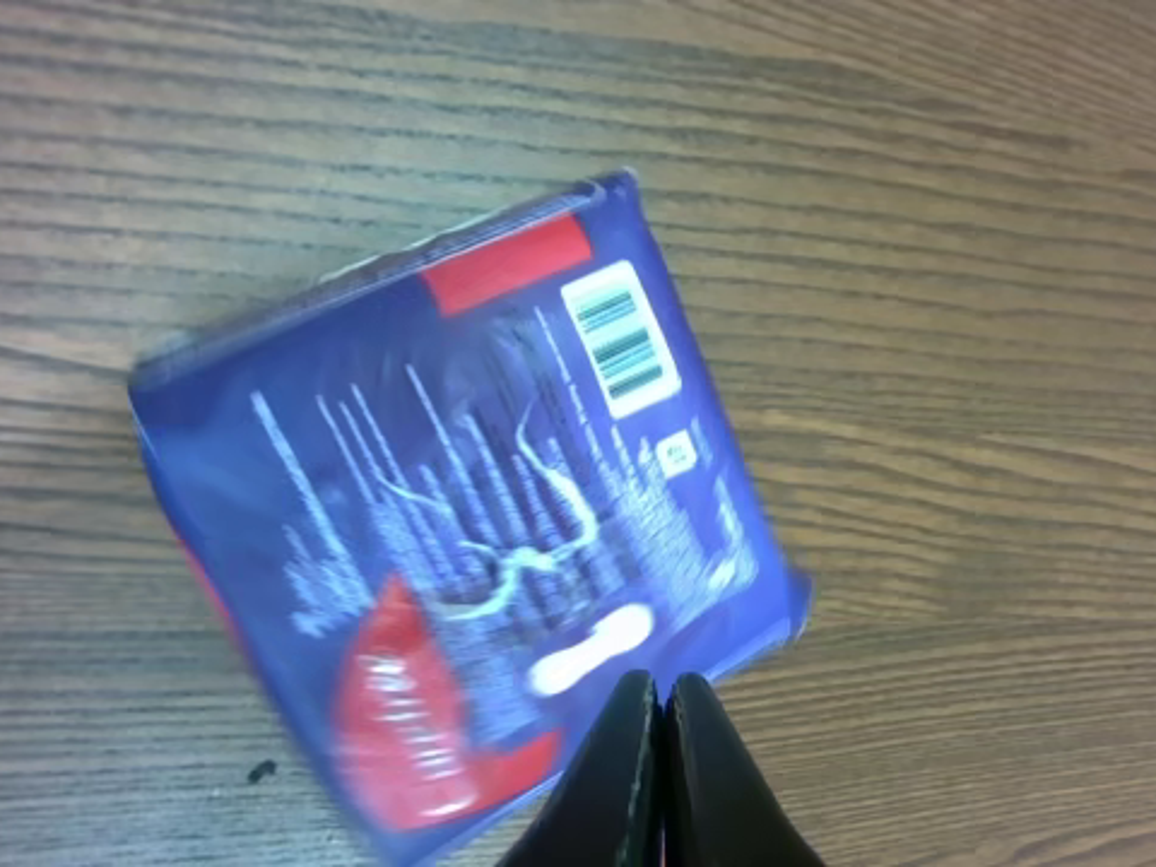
Q1. With y pointing up, when moving the mouse from the barcode to the glossy crinkled plastic packet near [451, 473], is the vertical offset negative or positive?
1) negative
2) positive
A1. 1

Q2. Pulling a blind down over this picture from the top, which disappears first: the glossy crinkled plastic packet near [451, 473] or the barcode?
1) the barcode
2) the glossy crinkled plastic packet
A2. 1

